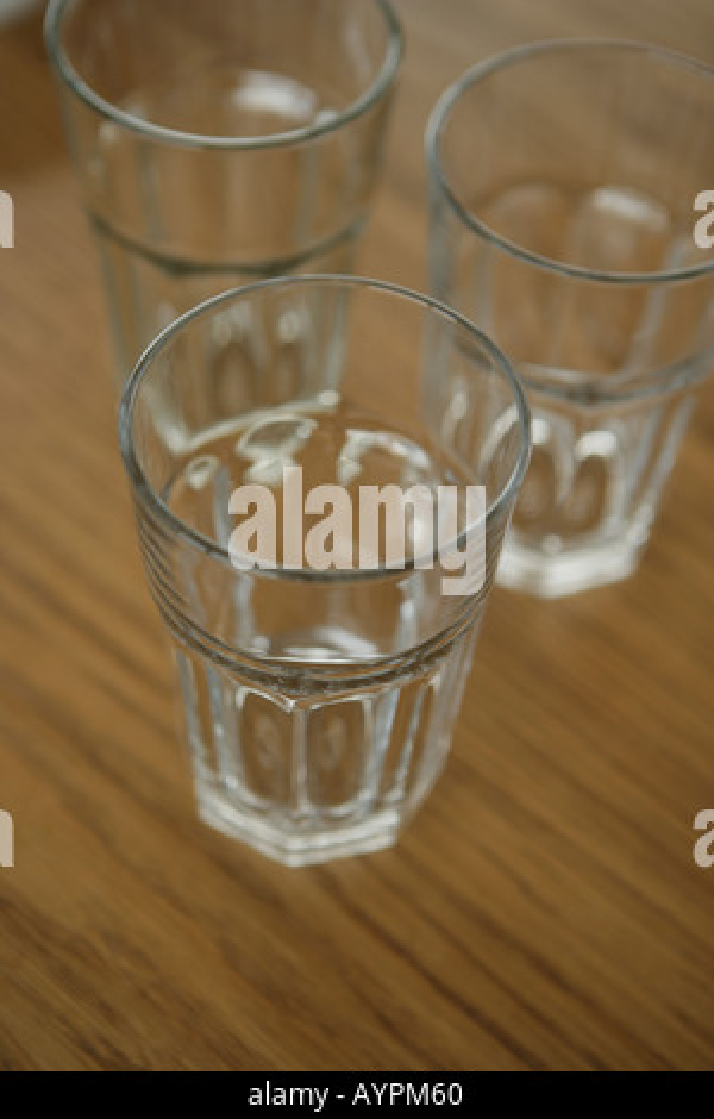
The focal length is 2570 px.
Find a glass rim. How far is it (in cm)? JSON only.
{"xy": [284, 284], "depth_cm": 58.5}
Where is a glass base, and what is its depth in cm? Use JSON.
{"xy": [296, 836], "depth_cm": 62.4}
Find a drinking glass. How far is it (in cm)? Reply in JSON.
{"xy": [310, 629], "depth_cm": 63.8}
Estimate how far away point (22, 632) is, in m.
0.650
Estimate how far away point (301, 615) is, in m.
0.635
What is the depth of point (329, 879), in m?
0.620
